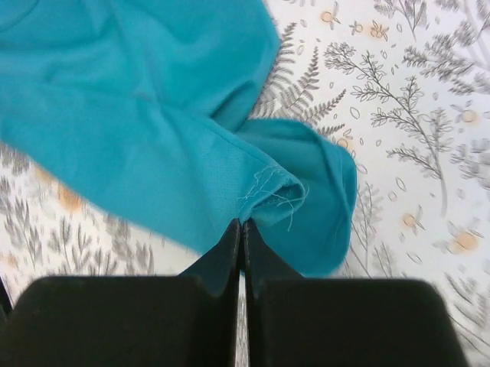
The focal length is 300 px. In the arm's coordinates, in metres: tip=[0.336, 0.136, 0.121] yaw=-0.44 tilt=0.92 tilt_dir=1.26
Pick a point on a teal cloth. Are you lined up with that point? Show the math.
Teal cloth: at (128, 95)
Spot straight below the gripper: (266, 214)
Error right in the picture ~ -0.124 m
Error up in the picture ~ 0.106 m
Picture right, in the arm's axes = (cos(yaw), sin(yaw)) = (cos(-0.44), sin(-0.44)) = (0.905, -0.426)
Picture up, in the arm's axes = (-sin(yaw), cos(yaw)) = (0.426, 0.905)
Move = error right * picture right + error up * picture up = -0.124 * (0.905, -0.426) + 0.106 * (0.426, 0.905) = (-0.067, 0.149) m
New position = tip + move = (0.336, 0.136) + (-0.067, 0.149) = (0.269, 0.285) m
Distance to move = sqrt((-0.067)**2 + 0.149**2) = 0.163 m
Lined up (within 0.02 m)? 0.163 >= 0.02, so no
